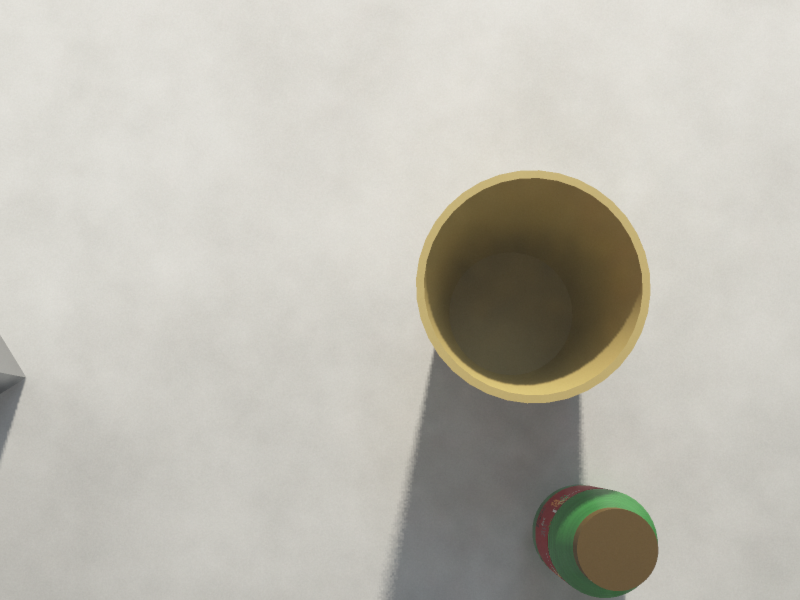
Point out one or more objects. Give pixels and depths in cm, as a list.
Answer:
- bottle (596,540): 53.0 cm

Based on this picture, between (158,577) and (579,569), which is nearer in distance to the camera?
(579,569)

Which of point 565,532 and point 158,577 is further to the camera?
point 158,577

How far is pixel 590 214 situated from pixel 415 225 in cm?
11.8

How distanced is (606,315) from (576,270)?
4.1 cm

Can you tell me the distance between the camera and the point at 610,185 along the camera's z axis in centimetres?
65.9

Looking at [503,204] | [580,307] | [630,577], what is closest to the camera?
[630,577]

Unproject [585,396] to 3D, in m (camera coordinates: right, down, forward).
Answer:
(0.084, 0.044, 0.649)

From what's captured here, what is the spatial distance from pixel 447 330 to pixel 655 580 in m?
0.15

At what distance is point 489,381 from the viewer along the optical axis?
1.852ft

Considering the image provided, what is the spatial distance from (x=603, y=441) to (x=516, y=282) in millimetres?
82

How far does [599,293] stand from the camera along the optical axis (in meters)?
0.60

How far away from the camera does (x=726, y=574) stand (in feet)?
2.10

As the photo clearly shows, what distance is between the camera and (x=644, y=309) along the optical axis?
0.54 m

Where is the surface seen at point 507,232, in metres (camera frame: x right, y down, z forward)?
(0.046, -0.029, 0.618)

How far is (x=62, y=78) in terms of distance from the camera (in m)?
0.67

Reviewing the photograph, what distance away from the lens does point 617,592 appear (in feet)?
1.82

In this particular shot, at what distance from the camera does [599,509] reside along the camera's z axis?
54.4 centimetres
